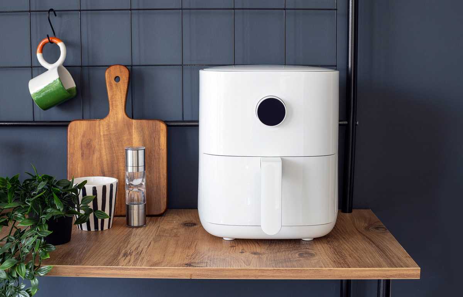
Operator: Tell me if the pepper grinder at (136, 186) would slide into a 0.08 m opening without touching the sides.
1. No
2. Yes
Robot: 2
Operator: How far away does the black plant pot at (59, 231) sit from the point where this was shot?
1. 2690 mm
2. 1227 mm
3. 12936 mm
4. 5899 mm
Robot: 2
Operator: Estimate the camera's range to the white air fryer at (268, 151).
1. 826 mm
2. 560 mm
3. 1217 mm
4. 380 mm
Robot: 3
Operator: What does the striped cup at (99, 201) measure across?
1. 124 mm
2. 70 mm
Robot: 2
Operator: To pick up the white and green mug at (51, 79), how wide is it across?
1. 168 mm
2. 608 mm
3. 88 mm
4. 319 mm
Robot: 3
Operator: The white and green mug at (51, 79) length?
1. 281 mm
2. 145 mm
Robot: 2
